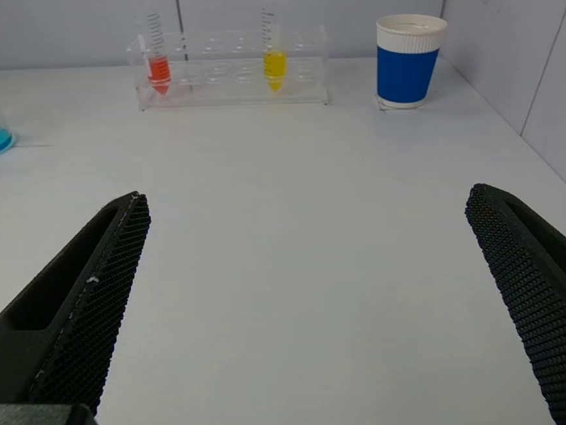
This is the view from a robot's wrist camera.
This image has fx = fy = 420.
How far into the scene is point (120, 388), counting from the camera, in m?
0.229
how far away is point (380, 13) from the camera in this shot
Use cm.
64.5
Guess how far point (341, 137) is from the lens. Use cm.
45.4
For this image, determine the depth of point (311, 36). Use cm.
66.2
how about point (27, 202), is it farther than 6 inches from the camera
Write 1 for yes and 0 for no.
1
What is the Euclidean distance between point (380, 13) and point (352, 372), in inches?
22.7
